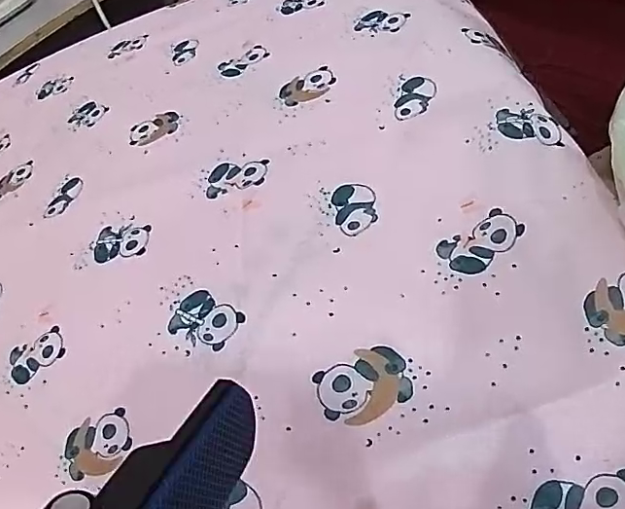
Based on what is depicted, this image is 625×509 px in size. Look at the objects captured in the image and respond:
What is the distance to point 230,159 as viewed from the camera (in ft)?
1.060

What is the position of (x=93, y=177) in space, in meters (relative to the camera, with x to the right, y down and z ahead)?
(-0.137, -0.044, 0.351)

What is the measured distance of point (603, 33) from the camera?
0.481 m

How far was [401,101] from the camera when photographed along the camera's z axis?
31.2 cm

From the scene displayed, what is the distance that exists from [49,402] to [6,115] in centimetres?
30.4

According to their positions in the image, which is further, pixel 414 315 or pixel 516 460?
pixel 414 315

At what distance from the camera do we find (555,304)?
20.5cm

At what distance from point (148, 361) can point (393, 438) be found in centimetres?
11.2

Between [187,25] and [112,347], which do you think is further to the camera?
[187,25]

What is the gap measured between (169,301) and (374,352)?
102 mm

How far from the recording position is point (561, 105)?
59.5cm

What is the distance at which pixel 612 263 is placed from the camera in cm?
20.6

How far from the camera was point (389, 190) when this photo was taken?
27.5 cm

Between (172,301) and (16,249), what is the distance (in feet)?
0.437

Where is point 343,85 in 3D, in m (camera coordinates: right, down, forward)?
(0.016, -0.097, 0.337)

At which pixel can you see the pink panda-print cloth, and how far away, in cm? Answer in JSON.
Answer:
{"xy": [243, 277], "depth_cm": 26.4}

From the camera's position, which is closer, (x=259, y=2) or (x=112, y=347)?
(x=112, y=347)

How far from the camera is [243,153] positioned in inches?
12.73
